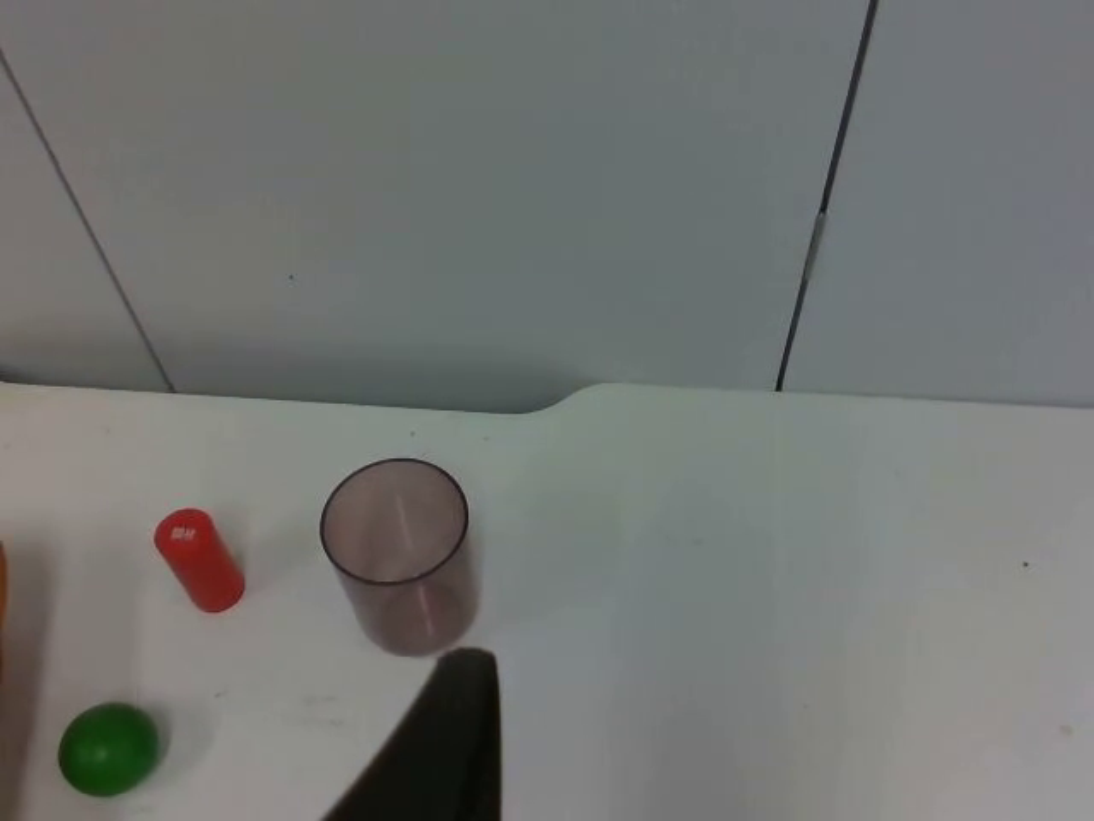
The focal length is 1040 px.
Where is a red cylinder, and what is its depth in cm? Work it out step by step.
Location: (188, 539)
Edges: (176, 576), (223, 545)
Size in the image = √((223 - 176)² + (576 - 545)²) = 56 px
Real size ≈ 2.8 cm
Distance from the camera = focal length × real size / size in the image = 1040 × 2.8 / 56 = 52.0 cm
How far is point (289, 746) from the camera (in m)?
0.527
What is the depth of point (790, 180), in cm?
51.9
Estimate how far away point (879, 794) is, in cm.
50.4
